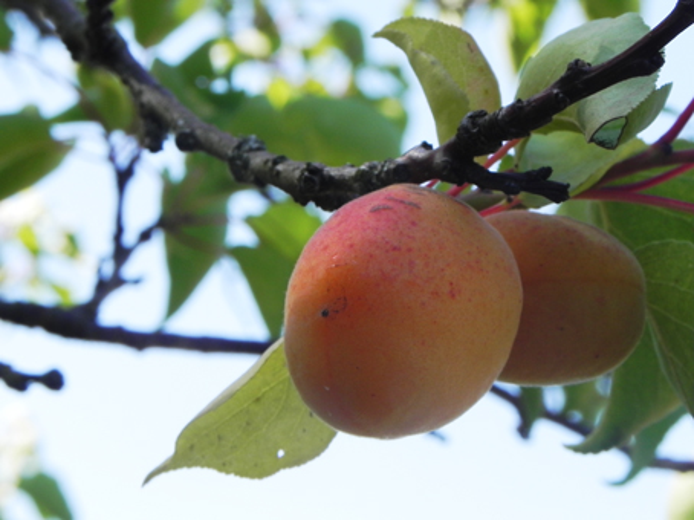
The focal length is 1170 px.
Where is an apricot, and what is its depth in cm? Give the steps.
Position in the image: (401, 314)
Endpoints: (334, 427), (462, 204)
Size in pixels = √((462 - 334)² + (427 - 204)²) = 257 px
Real size ≈ 4.4 cm
Distance = focal length · real size / size in pixels = 1170 · 4.4 / 257 = 20.0 cm
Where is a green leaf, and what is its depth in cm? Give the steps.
Position in the image: (252, 425)
Endpoints: (145, 479), (304, 404)
Size in pixels = √((304 - 145)² + (479 - 404)²) = 176 px
Real size ≈ 3.6 cm
Distance = focal length · real size / size in pixels = 1170 · 3.6 / 176 = 23.9 cm
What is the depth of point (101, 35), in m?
0.31
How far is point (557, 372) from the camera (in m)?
0.23
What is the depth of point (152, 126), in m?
0.30
